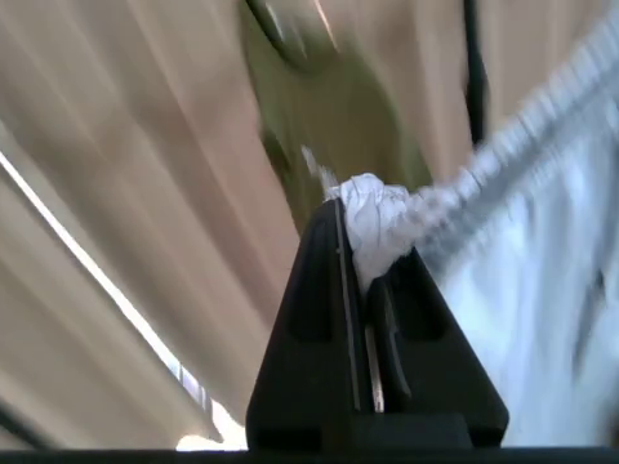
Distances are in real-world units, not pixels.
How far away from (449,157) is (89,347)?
828 mm

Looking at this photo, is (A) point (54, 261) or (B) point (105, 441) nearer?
(A) point (54, 261)

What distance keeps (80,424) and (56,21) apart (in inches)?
29.21

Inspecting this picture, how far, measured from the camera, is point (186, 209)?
0.73 metres

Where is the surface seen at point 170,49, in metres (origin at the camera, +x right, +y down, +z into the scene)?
(-0.198, -0.261, 0.603)

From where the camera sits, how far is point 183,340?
34.03 inches

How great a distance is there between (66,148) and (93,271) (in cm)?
21.4

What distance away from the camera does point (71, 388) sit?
0.80m

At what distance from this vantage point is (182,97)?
640 mm

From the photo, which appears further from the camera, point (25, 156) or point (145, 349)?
point (145, 349)

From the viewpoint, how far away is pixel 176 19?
0.59 m

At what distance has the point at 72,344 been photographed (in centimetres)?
75.6

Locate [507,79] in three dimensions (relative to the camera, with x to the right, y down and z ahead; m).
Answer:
(0.430, -0.332, 0.895)

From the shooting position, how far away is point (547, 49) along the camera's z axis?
90.5cm

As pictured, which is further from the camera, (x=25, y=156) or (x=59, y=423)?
(x=59, y=423)

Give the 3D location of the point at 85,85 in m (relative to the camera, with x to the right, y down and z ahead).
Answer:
(-0.306, -0.201, 0.579)

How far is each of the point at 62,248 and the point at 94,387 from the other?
31.9cm

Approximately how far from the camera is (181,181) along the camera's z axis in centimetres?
70.4

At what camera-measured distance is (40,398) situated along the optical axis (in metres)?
0.78

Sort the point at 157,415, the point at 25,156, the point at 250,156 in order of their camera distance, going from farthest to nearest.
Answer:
the point at 157,415 > the point at 250,156 > the point at 25,156

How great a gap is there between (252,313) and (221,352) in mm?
112

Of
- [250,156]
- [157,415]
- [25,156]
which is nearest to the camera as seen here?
[25,156]

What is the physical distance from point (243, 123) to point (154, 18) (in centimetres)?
19.6
